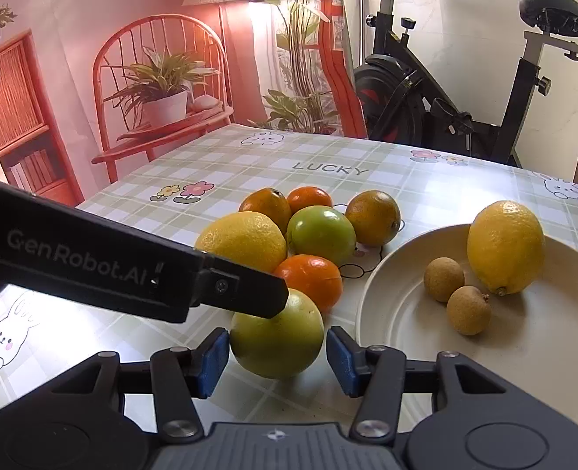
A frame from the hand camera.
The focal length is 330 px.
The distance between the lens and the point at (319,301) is 18.2 cm.
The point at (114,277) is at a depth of 7.1 cm.
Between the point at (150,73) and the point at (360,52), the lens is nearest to the point at (150,73).
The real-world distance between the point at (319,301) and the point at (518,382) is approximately 12.4 cm.
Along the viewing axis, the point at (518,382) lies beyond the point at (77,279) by 6.4 cm.
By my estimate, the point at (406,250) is 20.1 cm from the camera.
